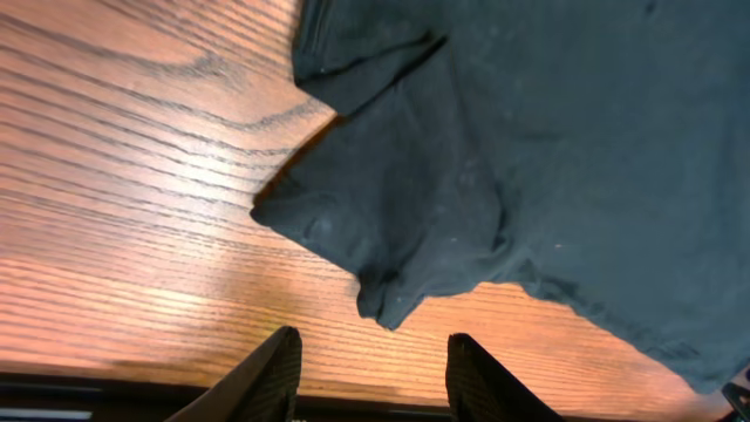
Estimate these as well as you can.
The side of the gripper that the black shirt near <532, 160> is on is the right.
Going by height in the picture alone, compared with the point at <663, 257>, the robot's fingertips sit lower.
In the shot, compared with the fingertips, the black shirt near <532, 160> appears higher.
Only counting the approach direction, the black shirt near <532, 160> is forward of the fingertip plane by 11 cm.
